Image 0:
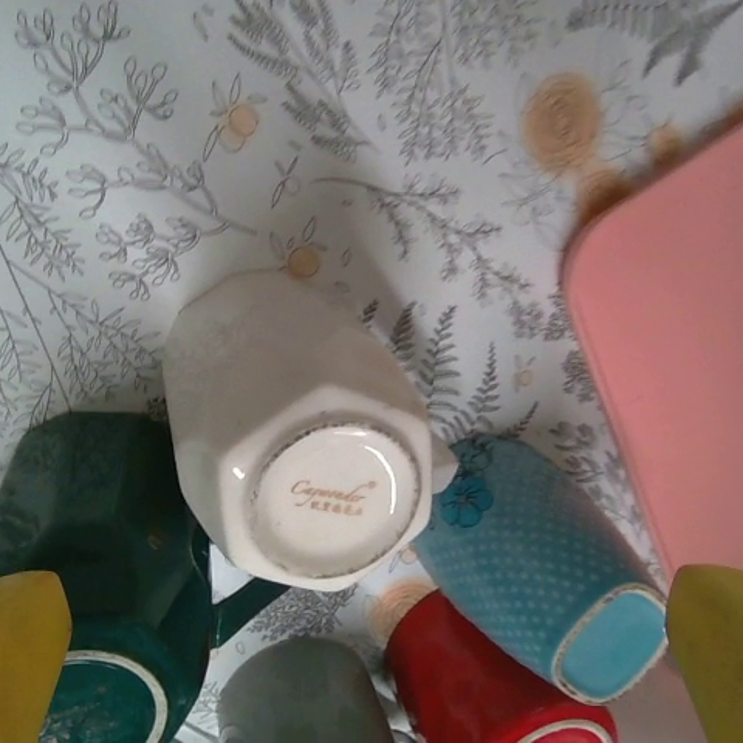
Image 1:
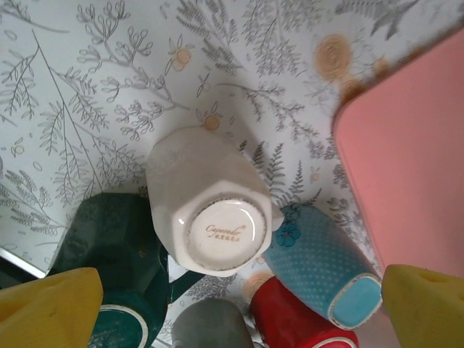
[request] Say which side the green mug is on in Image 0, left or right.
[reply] Left.
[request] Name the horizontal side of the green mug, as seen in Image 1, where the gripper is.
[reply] Right.
